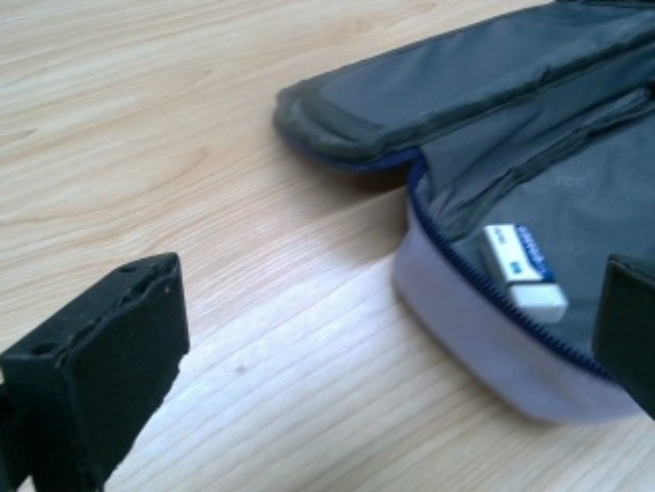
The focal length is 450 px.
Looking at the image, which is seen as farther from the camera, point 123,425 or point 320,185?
point 320,185

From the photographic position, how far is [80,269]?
0.19m

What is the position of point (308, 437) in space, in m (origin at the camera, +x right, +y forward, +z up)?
(-0.007, 0.152, -0.065)

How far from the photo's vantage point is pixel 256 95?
0.26 meters

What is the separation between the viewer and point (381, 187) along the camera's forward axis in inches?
8.41

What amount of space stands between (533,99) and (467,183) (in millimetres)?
47

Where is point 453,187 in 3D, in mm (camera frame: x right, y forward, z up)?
(55, 193, 26)

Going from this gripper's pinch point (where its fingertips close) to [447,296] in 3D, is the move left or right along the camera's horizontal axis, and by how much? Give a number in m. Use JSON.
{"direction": "right", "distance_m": 0.025}

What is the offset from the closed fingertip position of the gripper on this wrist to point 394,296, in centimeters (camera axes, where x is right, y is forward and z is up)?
(1.3, 6.8, -1.3)

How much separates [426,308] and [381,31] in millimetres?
209

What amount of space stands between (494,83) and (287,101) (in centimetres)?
9.9

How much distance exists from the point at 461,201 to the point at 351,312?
71 mm

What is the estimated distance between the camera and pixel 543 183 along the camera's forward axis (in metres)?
0.20

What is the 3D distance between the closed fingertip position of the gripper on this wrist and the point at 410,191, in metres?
0.06

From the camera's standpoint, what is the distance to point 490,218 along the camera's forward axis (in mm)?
194

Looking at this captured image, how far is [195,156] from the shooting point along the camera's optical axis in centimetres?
22.8

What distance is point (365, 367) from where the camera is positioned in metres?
0.17

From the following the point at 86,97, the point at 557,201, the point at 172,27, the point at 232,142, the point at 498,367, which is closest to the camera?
the point at 498,367

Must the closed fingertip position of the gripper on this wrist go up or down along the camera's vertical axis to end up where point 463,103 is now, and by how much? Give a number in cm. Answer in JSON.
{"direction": "up", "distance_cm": 6.6}

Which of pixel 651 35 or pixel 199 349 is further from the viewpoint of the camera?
pixel 651 35

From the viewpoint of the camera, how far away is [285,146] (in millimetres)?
231

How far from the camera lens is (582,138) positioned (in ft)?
0.71

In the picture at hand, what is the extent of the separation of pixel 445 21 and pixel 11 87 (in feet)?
0.89

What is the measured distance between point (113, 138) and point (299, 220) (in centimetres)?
11.4

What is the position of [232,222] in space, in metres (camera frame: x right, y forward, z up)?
(-0.043, 0.204, 0.011)

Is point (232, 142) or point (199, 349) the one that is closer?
point (199, 349)

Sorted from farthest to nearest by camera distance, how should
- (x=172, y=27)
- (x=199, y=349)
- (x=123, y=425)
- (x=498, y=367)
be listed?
1. (x=172, y=27)
2. (x=199, y=349)
3. (x=498, y=367)
4. (x=123, y=425)
